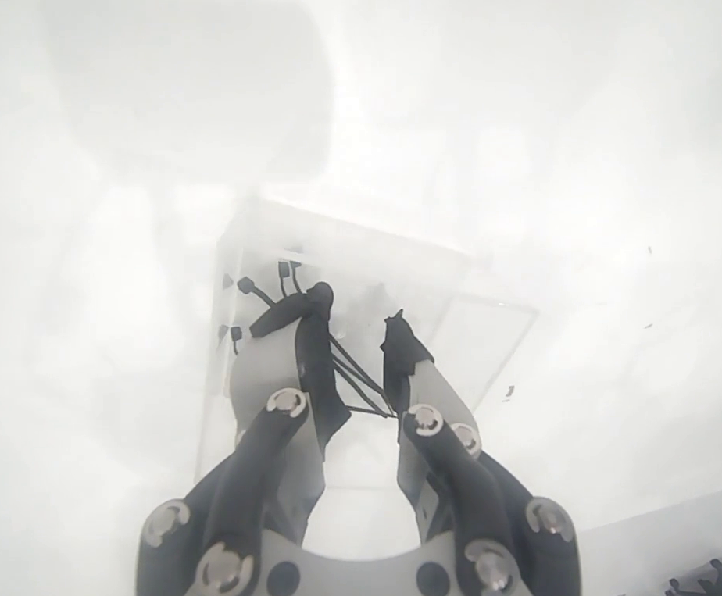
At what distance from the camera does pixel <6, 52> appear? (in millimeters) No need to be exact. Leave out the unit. 97
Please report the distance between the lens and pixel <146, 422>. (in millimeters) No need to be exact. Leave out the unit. 155
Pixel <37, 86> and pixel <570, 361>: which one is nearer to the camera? pixel <37, 86>
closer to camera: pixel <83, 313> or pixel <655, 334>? pixel <83, 313>
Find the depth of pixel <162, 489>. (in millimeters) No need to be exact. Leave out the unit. 178
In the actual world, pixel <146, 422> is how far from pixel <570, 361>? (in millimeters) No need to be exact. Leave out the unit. 214
